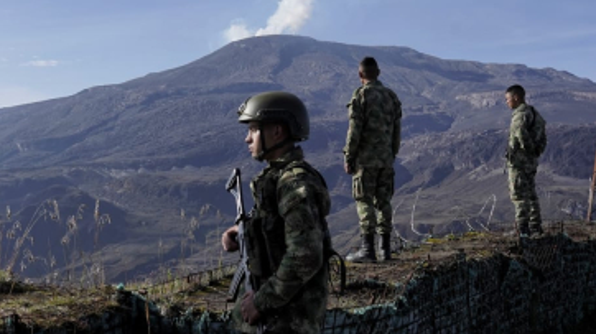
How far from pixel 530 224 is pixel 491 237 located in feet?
3.25

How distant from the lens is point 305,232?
3383 mm

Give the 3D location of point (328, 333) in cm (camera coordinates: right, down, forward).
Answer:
(22, 123, 496)

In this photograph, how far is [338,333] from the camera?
5070mm

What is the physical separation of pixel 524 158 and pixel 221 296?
6.49 meters

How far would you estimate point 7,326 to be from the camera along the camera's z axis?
13.9 feet

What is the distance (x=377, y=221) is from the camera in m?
8.70

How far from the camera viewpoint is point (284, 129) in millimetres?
3709

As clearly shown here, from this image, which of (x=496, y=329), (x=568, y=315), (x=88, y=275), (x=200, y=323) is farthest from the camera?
(x=568, y=315)

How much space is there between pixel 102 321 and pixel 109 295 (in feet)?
1.58

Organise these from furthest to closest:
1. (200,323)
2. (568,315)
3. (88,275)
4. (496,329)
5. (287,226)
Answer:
(568,315)
(496,329)
(88,275)
(200,323)
(287,226)

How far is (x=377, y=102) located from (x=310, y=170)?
510cm

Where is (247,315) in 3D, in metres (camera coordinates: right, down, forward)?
(-0.26, 0.77, 3.48)

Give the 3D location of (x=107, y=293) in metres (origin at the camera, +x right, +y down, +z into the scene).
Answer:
(-1.56, 1.04, 5.39)

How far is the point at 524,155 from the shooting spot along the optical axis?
10.9 metres

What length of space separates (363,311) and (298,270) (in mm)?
2132

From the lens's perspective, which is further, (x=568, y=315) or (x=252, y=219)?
(x=568, y=315)

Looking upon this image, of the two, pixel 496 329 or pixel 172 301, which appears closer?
pixel 172 301

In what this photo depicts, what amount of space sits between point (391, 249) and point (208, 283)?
348cm

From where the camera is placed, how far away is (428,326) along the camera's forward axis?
6441 mm

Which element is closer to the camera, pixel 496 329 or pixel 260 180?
pixel 260 180

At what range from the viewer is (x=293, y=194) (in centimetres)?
342

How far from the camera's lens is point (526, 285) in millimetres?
8333
